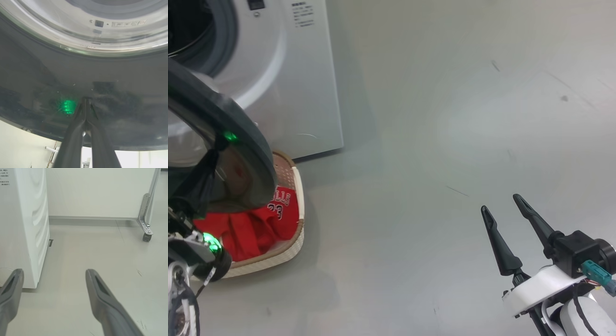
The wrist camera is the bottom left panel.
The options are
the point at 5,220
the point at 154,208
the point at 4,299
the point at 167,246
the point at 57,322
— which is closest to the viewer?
the point at 4,299

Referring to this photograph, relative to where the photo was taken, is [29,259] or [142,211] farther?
[142,211]

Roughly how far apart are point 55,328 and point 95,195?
86.6 centimetres

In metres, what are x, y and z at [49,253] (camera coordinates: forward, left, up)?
(0.929, 0.202, -0.005)

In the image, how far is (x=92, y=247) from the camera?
3.263ft

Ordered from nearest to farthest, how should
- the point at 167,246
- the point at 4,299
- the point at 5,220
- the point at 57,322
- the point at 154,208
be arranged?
the point at 4,299 → the point at 5,220 → the point at 57,322 → the point at 167,246 → the point at 154,208

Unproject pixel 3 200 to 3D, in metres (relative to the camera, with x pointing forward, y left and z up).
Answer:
(0.427, 0.223, 0.146)

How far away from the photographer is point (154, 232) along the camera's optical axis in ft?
3.86

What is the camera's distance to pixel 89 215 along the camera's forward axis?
1.17 meters

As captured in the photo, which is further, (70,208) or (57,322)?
(70,208)

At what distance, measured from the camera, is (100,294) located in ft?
0.31

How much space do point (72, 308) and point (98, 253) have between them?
40.8 centimetres

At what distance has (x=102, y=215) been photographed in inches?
46.23

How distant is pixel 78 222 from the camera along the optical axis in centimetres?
128.8

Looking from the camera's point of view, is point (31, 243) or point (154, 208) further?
point (154, 208)

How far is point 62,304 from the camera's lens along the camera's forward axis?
62.1cm

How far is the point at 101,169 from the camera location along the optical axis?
1028 millimetres

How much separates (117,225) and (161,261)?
0.46 m

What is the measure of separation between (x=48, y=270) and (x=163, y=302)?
0.51 metres

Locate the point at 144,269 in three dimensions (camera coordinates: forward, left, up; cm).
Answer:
(84.0, -28.6, -9.0)

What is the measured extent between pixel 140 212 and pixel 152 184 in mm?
163

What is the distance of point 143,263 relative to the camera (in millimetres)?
881

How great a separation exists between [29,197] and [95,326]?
496mm
